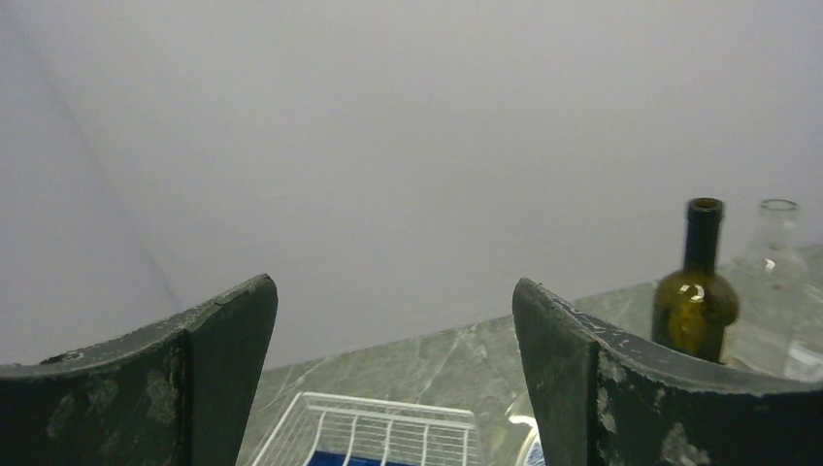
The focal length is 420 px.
The left-right offset of the dark bottle with respect to the end effector is 28.0 cm to the right.
Along the camera's viewing axis, the dark bottle is 40.0 cm out.
